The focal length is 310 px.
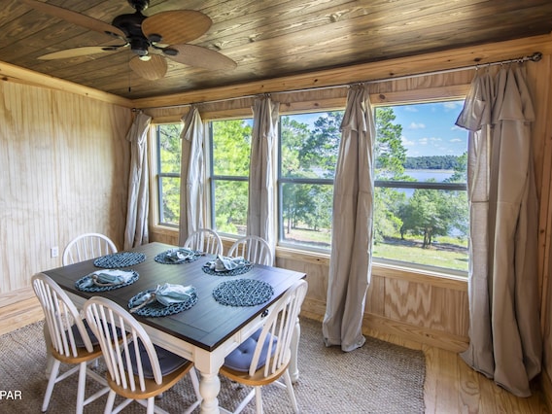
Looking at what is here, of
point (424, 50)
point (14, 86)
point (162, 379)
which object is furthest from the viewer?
point (14, 86)

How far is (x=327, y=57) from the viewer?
2.52 metres

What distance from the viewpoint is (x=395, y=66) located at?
2494 millimetres

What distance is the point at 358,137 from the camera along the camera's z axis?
2568 mm

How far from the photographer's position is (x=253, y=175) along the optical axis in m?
3.13

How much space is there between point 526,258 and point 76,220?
14.2ft

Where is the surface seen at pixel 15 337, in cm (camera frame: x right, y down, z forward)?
(-218, 109, 247)

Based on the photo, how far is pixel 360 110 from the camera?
2529 mm

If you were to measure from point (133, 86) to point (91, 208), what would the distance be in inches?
62.5

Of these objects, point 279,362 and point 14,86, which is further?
point 14,86

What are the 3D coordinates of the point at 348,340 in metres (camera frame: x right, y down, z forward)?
(0.58, 1.08, 2.51)

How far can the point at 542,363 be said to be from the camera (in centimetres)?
212

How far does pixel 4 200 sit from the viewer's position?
9.63 feet

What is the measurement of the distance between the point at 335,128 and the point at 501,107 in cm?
125

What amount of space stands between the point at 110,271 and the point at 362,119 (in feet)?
7.11

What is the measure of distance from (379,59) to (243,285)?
6.77 ft

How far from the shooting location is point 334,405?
6.28 feet

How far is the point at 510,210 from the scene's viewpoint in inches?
82.7

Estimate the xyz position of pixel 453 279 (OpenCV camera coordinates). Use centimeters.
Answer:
(138, 56, 246)

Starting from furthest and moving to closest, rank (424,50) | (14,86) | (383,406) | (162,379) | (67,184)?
(67,184) → (14,86) → (424,50) → (383,406) → (162,379)

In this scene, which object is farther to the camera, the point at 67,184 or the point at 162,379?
the point at 67,184

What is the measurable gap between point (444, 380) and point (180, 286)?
191cm

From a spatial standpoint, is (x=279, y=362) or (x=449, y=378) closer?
(x=279, y=362)
